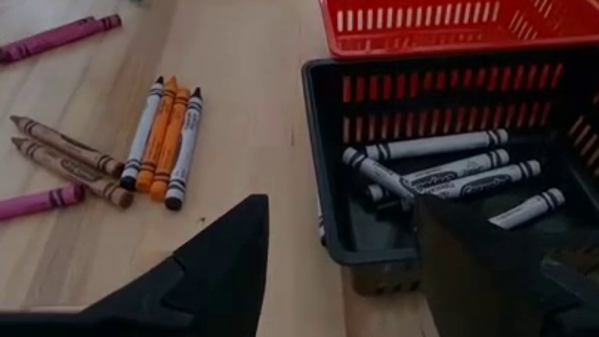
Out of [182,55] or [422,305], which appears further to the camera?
[182,55]

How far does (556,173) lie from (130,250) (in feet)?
0.714

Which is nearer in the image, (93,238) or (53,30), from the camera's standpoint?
(93,238)

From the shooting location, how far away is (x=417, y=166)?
253 millimetres

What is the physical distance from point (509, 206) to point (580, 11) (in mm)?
124

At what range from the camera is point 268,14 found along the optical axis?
368 mm

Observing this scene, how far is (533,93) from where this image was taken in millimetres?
250

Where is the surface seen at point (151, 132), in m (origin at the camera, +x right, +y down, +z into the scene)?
(-0.084, -0.021, 0.273)

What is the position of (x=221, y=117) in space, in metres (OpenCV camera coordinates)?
(-0.047, -0.031, 0.289)

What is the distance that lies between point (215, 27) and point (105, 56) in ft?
0.268

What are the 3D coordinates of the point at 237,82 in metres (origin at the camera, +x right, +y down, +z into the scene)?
(-0.041, -0.057, 0.313)

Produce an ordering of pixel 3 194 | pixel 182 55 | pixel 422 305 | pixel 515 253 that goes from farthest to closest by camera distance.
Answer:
1. pixel 182 55
2. pixel 3 194
3. pixel 422 305
4. pixel 515 253

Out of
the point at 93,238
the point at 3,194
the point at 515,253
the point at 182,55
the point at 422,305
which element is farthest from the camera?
the point at 182,55

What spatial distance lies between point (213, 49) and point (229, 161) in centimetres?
11.3

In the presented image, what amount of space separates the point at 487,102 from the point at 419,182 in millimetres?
60

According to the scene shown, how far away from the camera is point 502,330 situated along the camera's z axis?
0.071 meters

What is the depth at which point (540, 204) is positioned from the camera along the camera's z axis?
0.749 ft

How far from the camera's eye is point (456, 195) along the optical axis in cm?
23.7

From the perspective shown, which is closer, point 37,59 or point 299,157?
point 299,157

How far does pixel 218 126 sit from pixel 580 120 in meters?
0.199

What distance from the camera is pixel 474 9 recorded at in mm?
329

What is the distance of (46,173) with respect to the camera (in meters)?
0.263

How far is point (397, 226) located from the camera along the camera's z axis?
0.230 meters
